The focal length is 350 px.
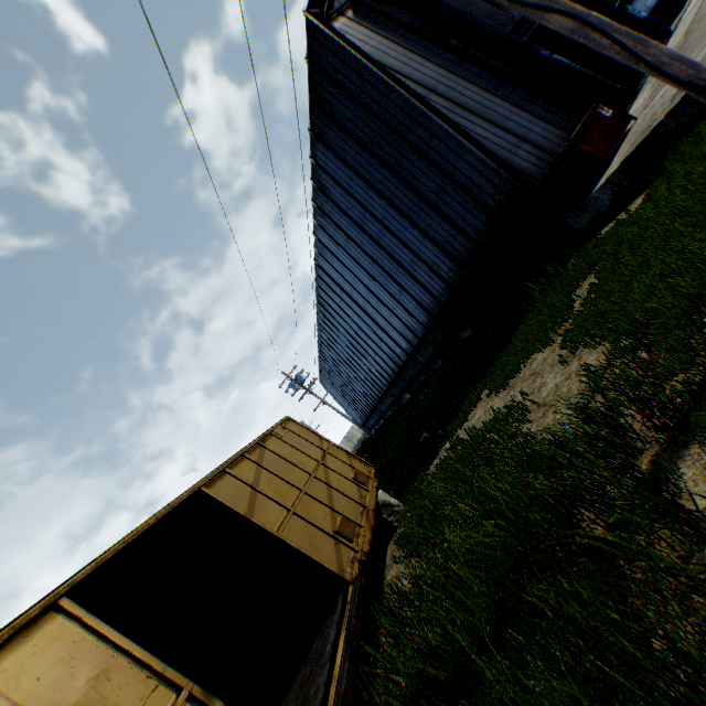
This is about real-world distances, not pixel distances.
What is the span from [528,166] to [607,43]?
8692 millimetres

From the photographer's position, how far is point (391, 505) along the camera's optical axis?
9.27 m

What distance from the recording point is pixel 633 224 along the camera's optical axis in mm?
6508

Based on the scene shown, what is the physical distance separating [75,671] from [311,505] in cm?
455

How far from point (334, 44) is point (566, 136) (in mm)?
8343

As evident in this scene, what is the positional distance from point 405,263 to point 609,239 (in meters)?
10.3

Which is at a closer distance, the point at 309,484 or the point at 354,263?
the point at 309,484

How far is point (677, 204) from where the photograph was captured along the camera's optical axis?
5.25 m

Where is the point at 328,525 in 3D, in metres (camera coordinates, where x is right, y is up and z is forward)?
(-0.50, -3.45, 7.06)

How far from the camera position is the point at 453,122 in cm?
1119

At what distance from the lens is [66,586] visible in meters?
3.69

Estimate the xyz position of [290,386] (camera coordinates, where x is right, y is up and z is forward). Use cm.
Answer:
(-476, -257, 2698)

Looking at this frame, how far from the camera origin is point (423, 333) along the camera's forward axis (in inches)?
779

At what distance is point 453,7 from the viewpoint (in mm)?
13125

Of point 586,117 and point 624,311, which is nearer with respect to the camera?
point 624,311

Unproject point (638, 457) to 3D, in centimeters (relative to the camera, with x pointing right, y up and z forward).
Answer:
(261, -95, 323)

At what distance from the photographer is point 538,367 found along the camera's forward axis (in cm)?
691

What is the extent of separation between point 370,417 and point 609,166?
3897 cm

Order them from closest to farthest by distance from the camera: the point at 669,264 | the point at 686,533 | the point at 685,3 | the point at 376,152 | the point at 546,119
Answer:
the point at 686,533 → the point at 669,264 → the point at 546,119 → the point at 376,152 → the point at 685,3

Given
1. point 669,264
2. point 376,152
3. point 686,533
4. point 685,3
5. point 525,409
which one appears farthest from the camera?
point 685,3

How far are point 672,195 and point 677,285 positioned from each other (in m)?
3.02

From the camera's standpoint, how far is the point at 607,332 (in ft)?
15.8

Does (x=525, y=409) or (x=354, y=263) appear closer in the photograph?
(x=525, y=409)
